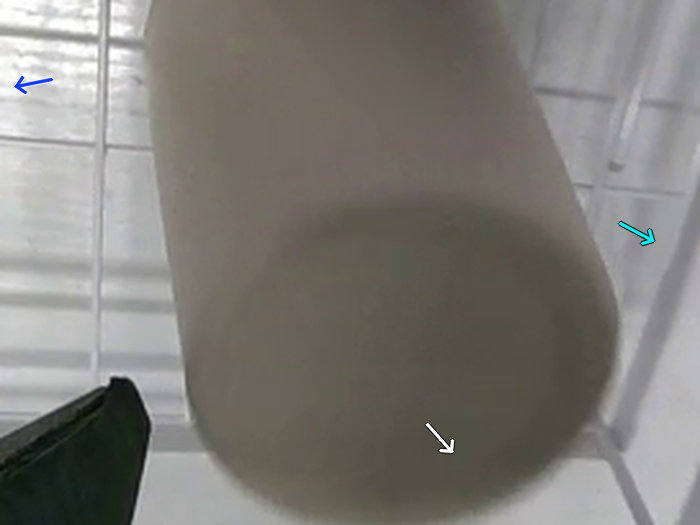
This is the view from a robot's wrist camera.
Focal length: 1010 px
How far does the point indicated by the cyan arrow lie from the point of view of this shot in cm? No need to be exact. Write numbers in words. thirty-three centimetres
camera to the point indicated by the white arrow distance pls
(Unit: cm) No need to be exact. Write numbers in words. fourteen centimetres
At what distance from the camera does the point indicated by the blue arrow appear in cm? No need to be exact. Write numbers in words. twenty-nine centimetres
